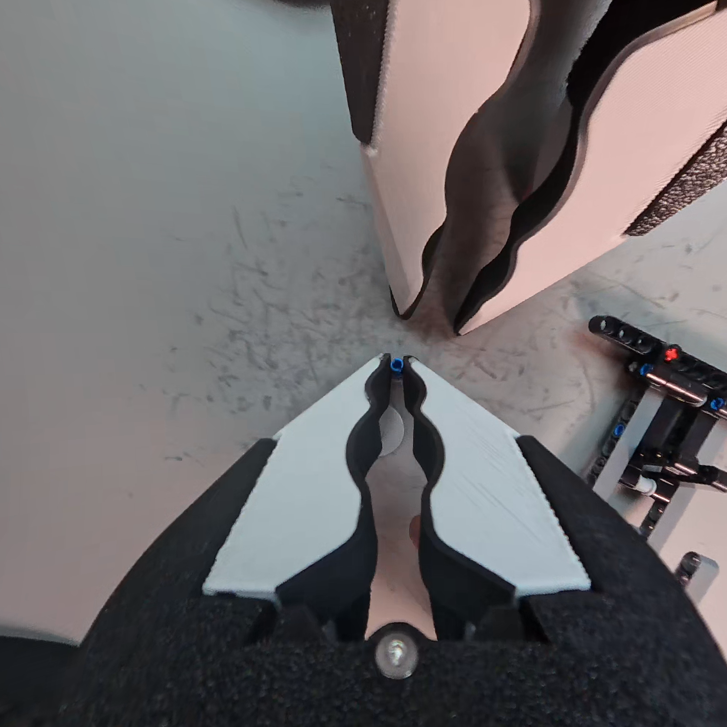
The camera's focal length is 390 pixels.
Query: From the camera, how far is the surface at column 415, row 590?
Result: The camera is separated from the surface at column 415, row 590 by 17.7 centimetres.
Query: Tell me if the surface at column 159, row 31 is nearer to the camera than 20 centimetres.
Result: Yes
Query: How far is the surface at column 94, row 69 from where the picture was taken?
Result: The depth of the surface at column 94, row 69 is 15.2 centimetres.
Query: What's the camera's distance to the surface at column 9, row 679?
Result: The photo places the surface at column 9, row 679 at a depth of 18.9 centimetres.
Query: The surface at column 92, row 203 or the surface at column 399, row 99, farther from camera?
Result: Of the two, the surface at column 92, row 203 and the surface at column 399, row 99, the farther is the surface at column 92, row 203.
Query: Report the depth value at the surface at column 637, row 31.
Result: The distance from the camera to the surface at column 637, row 31 is 7.0 centimetres.
